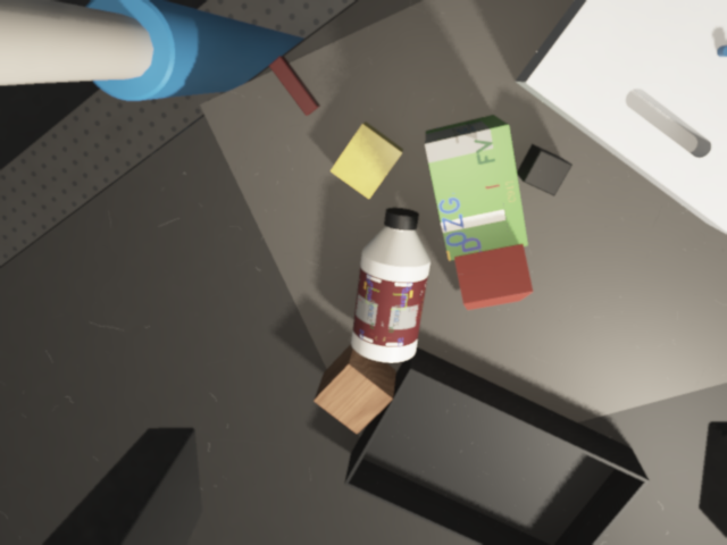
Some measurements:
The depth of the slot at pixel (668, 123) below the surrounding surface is 2.5 cm.
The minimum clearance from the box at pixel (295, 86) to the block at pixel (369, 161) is 4.1 cm.
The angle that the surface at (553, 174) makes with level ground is 0 deg.
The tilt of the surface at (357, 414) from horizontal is 0 deg.
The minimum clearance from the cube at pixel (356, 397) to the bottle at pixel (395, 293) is 1.3 cm.
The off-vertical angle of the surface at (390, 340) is 79 deg.
